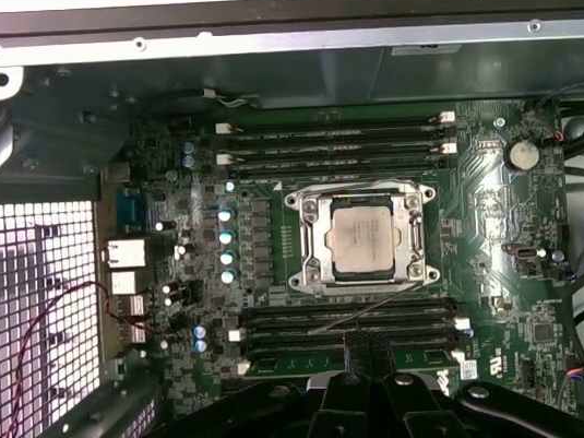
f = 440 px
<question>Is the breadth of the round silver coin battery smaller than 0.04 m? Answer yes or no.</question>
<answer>yes</answer>
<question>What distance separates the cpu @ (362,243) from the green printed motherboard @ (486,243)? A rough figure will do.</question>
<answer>0.09 m</answer>
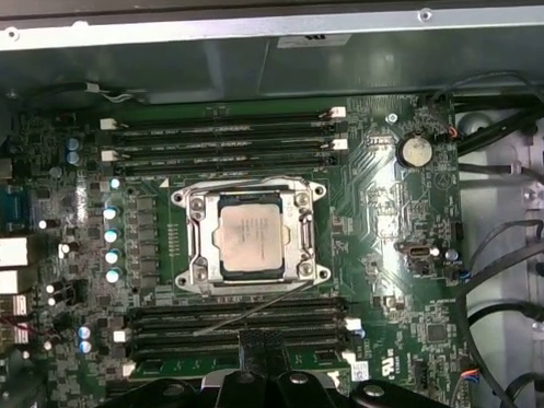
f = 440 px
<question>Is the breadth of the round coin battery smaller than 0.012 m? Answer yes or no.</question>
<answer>no</answer>
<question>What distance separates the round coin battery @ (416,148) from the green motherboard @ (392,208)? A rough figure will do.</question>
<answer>0.04 m</answer>
